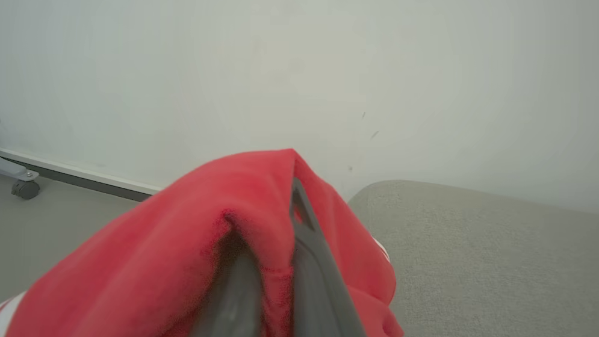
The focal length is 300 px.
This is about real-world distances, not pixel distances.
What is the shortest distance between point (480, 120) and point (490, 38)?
0.469ft

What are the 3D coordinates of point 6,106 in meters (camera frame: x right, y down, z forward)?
(-0.834, -0.179, 0.789)

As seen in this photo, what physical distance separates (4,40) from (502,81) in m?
1.12

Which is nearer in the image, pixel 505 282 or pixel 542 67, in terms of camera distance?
pixel 505 282

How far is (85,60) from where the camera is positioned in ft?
2.21

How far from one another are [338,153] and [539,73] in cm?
37.4

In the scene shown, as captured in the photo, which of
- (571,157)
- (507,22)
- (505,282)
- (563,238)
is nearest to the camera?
(505,282)

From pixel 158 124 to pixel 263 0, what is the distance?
0.38 meters

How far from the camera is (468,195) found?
47.2 cm

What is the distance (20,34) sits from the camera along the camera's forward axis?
677mm

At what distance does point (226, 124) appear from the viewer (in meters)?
0.68

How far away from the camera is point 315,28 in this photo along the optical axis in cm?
54.4

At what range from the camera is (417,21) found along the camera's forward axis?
1.652 feet

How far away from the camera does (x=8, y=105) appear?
0.79 m

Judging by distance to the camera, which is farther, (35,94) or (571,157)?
(35,94)

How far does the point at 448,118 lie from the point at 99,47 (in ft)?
2.50

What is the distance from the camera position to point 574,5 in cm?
44.0

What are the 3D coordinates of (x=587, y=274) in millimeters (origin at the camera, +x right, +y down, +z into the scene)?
(324, 119, 321)

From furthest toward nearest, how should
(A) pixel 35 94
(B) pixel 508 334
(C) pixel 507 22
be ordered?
(A) pixel 35 94 → (C) pixel 507 22 → (B) pixel 508 334

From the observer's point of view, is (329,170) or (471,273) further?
(329,170)

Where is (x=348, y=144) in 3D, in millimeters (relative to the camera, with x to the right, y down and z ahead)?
(105, -52, 636)

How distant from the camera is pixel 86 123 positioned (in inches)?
29.91

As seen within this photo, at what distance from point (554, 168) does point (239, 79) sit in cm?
64.8
